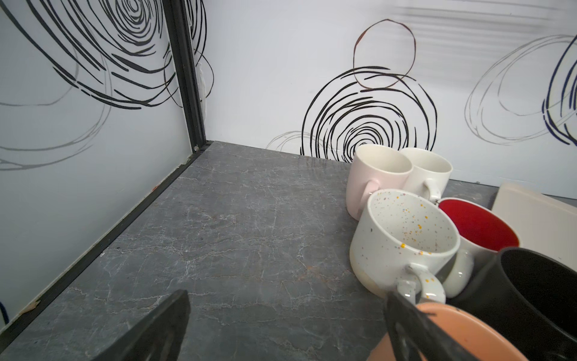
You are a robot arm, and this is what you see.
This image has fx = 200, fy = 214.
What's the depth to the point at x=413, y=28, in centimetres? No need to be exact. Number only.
38
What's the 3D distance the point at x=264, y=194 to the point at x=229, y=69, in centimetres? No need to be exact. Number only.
30
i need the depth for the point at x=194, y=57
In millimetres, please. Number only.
469
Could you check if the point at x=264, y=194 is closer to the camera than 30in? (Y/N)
Y.
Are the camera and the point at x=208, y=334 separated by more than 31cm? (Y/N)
N.
